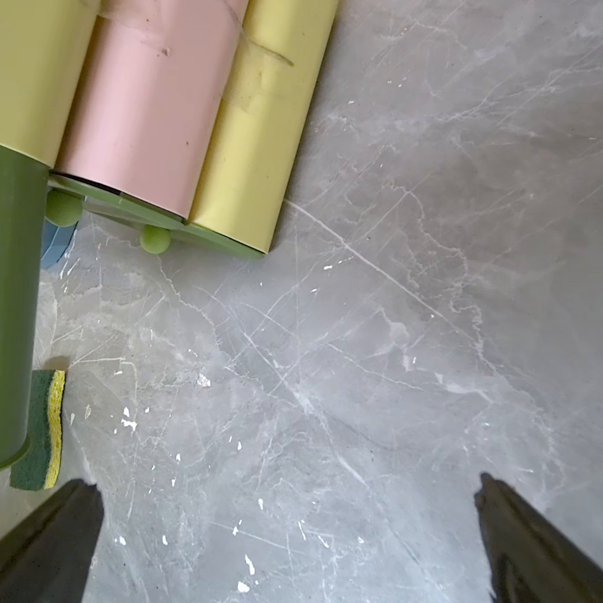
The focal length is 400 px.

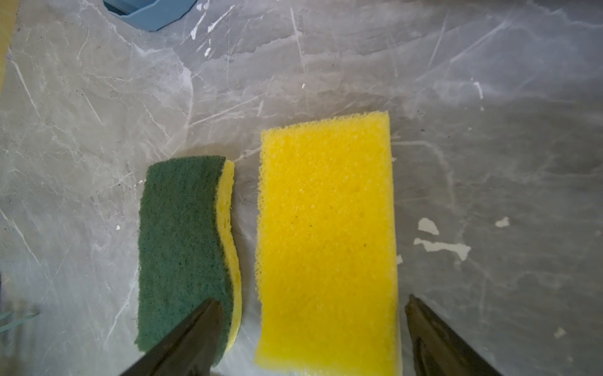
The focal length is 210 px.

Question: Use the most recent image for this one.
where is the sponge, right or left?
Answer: left

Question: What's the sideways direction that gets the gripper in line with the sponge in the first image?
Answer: left

